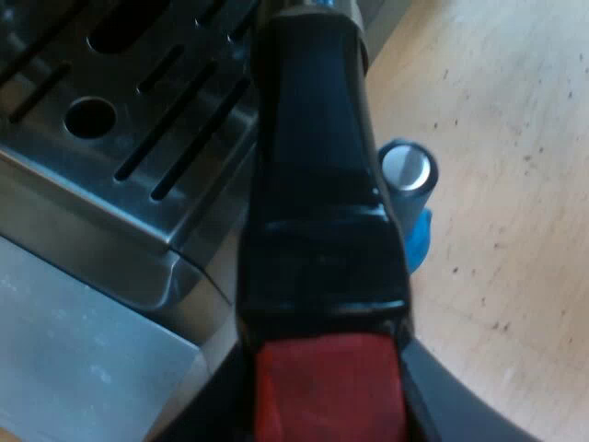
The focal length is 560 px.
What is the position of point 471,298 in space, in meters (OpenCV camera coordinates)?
(0.078, 0.029, 0.258)

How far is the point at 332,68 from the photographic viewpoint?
0.11 metres

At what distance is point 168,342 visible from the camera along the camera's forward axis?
190 millimetres

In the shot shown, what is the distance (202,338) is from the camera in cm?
22.9

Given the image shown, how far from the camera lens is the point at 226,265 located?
21.2 centimetres

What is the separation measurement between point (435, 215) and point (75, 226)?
0.16 meters

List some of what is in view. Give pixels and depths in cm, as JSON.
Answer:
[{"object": "handle", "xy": [317, 230], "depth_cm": 8.9}, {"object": "table", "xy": [515, 138], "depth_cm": 29.7}, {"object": "blue tamper", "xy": [409, 183], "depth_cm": 19.8}, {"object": "drip tray", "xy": [41, 157], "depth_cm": 20.4}]

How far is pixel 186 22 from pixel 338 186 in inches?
6.75

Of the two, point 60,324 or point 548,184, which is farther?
point 548,184

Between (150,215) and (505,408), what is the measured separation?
0.547ft

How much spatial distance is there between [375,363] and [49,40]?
207 mm

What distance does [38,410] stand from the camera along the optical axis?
0.589ft

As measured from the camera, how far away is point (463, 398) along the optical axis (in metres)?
0.08

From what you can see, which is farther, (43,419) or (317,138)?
(43,419)

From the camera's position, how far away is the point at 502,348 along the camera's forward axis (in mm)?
250

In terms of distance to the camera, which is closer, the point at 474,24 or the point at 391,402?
the point at 391,402

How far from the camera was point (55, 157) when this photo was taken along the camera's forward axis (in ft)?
0.67

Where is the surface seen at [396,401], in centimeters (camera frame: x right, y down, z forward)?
(1.3, 2.4, 7.9)
